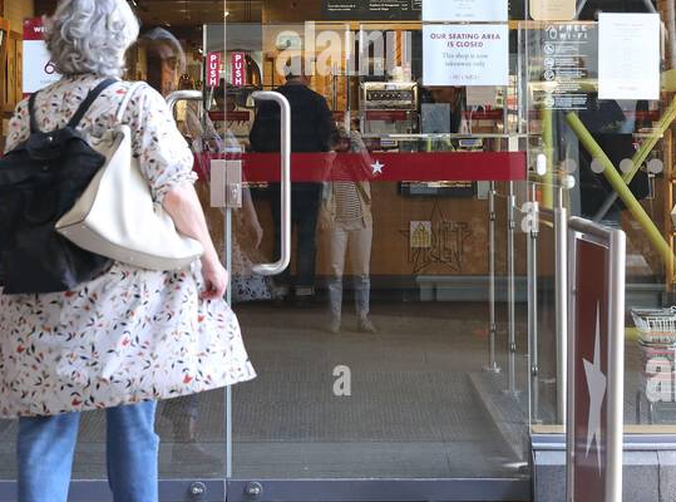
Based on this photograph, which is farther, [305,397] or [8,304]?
[305,397]

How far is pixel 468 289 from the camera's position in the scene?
4838mm

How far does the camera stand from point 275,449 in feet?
15.1

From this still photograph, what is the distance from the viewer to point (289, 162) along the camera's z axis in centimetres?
432

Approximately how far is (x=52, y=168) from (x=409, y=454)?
2.05 meters

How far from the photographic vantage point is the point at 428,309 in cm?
481

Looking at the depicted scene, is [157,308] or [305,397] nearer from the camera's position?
[157,308]

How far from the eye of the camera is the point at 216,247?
4.62 meters

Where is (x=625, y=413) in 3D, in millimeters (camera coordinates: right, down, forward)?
(954, 534, 4316)

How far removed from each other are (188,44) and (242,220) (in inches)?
25.7

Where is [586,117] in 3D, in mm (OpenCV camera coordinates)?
(898, -482, 4584)

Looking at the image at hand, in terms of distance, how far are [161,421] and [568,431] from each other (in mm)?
1515

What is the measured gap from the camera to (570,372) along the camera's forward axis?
13.0 feet

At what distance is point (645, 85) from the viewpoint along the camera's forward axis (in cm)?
464

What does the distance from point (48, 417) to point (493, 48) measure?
2212mm

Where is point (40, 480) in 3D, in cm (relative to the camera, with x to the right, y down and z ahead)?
(-72, 55, 318)

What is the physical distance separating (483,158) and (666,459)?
120 cm

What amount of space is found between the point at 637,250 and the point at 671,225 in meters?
0.28

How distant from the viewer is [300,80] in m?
4.52

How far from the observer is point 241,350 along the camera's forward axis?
132 inches

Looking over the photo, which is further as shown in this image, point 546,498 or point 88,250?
point 546,498
